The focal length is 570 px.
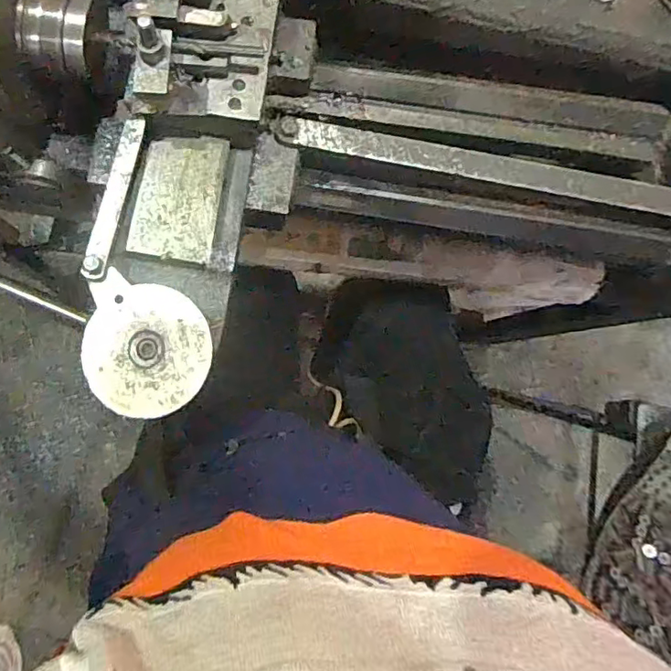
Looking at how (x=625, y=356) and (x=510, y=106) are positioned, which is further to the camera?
(x=625, y=356)

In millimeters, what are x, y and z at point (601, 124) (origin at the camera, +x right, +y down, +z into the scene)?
(241, -205, 564)

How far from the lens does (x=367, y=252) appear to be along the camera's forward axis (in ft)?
2.139

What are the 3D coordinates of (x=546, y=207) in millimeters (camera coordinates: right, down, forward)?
(179, -122, 539)

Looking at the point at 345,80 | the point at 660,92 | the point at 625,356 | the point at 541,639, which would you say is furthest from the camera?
the point at 625,356

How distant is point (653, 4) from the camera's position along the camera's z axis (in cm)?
59.7

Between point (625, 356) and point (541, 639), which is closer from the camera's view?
point (541, 639)

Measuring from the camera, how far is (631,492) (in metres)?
0.689

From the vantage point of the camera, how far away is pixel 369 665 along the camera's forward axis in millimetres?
245

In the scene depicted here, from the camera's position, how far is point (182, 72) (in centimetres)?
40.9

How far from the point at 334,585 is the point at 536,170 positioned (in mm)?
384

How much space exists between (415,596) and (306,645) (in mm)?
63

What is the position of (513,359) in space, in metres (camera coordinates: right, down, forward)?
(0.375, 0.027, 1.431)

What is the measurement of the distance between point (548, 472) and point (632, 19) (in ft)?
3.389

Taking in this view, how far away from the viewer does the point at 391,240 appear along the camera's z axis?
64.5 centimetres

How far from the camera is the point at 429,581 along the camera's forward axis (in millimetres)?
310

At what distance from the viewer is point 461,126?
547 mm

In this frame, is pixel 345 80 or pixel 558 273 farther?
pixel 558 273

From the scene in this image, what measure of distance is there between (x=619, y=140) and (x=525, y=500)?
100.5 cm

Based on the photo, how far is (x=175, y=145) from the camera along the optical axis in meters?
0.448

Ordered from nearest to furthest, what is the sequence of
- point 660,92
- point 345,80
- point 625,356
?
point 345,80, point 660,92, point 625,356

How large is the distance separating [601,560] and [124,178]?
0.585m

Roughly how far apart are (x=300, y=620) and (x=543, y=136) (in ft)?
1.564
